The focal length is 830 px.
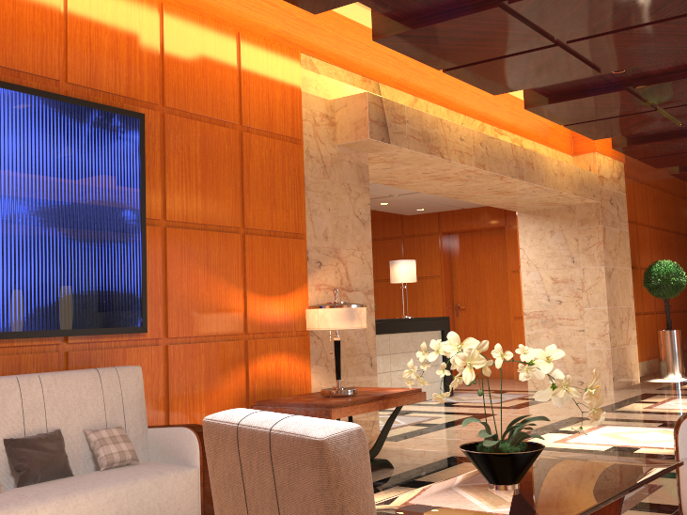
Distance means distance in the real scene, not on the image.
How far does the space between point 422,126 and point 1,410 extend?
5.01 meters

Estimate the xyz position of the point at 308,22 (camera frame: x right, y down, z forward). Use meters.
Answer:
(-0.31, -2.07, 7.25)

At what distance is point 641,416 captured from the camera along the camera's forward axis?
912cm

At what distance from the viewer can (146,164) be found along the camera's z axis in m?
5.57

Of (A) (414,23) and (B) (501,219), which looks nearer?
(A) (414,23)

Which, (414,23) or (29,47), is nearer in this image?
(29,47)

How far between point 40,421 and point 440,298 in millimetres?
11340

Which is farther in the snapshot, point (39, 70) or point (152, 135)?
point (152, 135)

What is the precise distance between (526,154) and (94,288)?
6484 millimetres

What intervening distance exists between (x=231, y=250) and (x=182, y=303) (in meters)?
0.64

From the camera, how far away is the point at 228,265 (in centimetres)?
616

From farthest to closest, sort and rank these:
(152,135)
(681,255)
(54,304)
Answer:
1. (681,255)
2. (152,135)
3. (54,304)

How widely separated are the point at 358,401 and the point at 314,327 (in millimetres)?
618

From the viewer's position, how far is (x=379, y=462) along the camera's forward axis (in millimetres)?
6389

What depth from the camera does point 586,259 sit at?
12384 mm

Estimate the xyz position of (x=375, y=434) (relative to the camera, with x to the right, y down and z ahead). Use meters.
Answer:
(0.29, 1.61, 7.66)

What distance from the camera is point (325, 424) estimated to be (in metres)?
1.73

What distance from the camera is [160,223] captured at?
567cm

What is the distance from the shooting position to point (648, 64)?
7241mm

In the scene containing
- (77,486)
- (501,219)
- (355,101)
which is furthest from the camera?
(501,219)

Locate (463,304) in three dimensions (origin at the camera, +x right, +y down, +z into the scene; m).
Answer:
(2.21, 0.85, 15.39)

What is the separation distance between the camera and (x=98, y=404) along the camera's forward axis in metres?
4.76

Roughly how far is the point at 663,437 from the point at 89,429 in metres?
5.27
